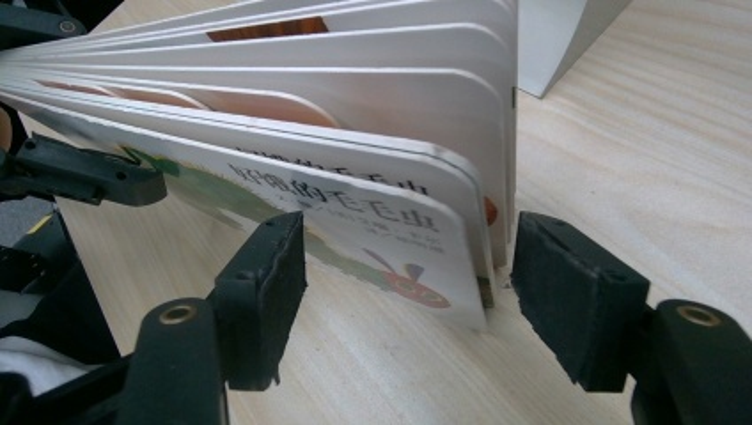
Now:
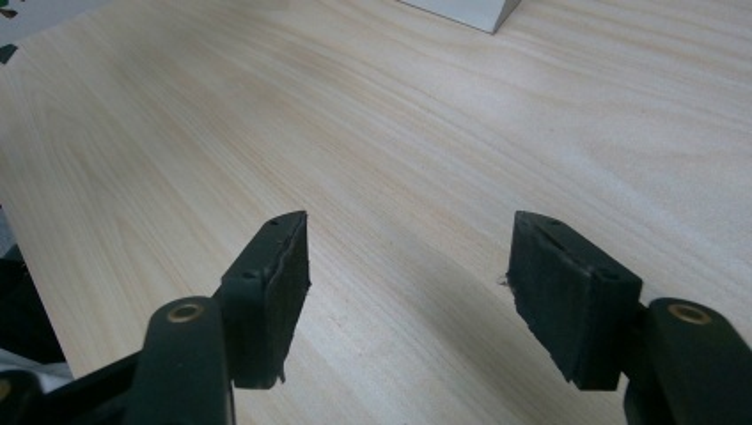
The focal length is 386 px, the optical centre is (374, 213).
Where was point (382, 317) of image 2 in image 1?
[432, 350]
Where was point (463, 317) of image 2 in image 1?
[508, 356]
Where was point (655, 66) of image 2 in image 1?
[688, 144]
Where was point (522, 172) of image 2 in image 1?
hidden
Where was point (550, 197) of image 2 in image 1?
hidden
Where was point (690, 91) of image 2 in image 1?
[719, 170]
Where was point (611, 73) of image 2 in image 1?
[648, 146]
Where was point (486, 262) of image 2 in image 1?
hidden
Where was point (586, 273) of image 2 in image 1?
on the gripper
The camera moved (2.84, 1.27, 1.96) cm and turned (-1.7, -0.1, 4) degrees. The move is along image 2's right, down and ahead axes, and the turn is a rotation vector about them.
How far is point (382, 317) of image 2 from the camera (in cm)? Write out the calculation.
In image 1: (432, 350)
Lens distortion: small
Corrected for the turn = (432, 350) rotated by (1.7, 0.1, -4) degrees = (441, 333)
Parallax in x = 441 - 382 = 59 px
Pixels from centre = 441 - 374 = 67 px
Depth = (focal length * move right - pixels from centre * move ahead) / parallax = (386 * 2.84 - 67 * 1.96) / 59 = (1096.24 - 131.32) / 59 = 964.92 / 59 = 16.4 cm
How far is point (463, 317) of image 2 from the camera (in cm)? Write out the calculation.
In image 1: (508, 356)
Lens distortion: small
Corrected for the turn = (508, 356) rotated by (1.7, 0.1, -4) degrees = (517, 334)
Parallax in x = 517 - 463 = 54 px
Pixels from centre = 517 - 374 = 143 px
Depth = (focal length * move right - pixels from centre * move ahead) / parallax = (386 * 2.84 - 143 * 1.96) / 54 = (1096.24 - 280.28) / 54 = 815.96 / 54 = 15.1 cm
